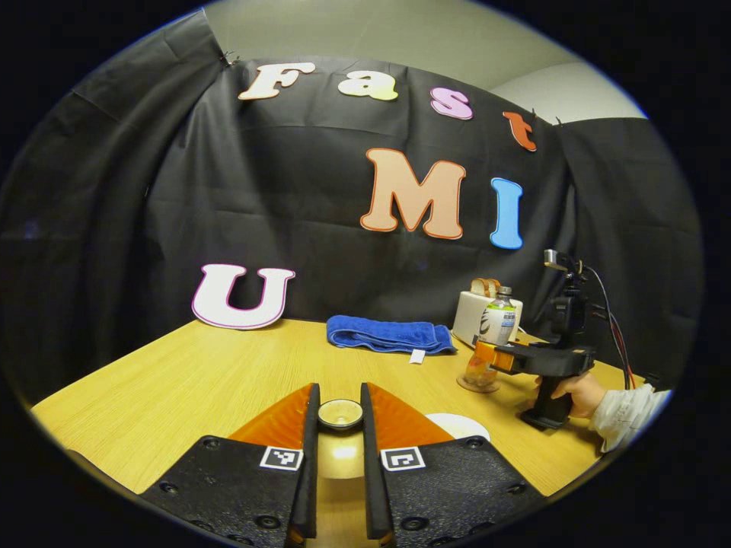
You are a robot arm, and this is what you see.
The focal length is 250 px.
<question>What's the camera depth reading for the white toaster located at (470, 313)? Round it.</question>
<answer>About 68cm</answer>
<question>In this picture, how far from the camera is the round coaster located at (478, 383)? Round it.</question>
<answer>About 39cm</answer>
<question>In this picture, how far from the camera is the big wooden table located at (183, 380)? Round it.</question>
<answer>About 25cm</answer>
